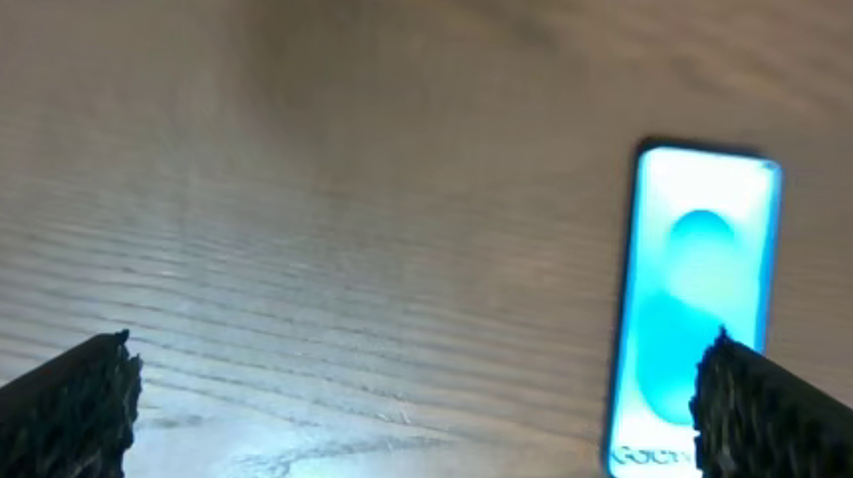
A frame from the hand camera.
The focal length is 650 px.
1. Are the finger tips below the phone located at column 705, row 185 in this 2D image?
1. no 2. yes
2
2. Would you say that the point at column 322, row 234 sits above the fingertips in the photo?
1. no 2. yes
2
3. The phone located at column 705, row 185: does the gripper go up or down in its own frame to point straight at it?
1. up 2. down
2
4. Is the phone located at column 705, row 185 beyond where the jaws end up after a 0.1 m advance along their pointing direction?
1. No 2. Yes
2
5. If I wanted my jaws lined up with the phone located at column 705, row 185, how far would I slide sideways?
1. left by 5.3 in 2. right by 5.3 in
2
